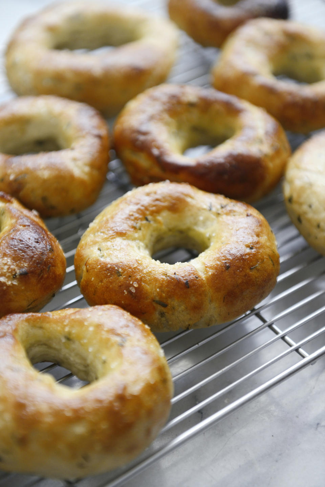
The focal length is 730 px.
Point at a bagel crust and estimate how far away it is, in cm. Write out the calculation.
Location: (177, 284)
Endpoints: (76, 255), (278, 260)
Size in pixels = sqrt((278 - 76)**2 + (260 - 255)**2) = 202 px
Real size ~ 10.0 cm
Depth = focal length * real size / size in pixels = 730 * 10.0 / 202 = 36.1 cm
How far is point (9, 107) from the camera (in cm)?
43.0
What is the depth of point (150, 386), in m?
0.314
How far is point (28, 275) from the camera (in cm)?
34.9
